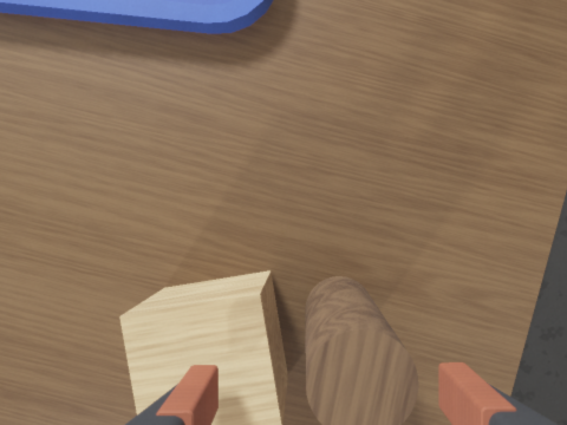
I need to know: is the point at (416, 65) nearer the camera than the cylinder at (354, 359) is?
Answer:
No
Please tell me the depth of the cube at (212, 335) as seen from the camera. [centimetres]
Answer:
16.0 cm
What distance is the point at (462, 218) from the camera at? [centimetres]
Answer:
20.4 cm
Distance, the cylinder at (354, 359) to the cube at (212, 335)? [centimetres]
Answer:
5.8 cm
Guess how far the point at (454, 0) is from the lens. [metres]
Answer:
0.201 m
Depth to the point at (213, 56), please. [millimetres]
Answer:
207 mm
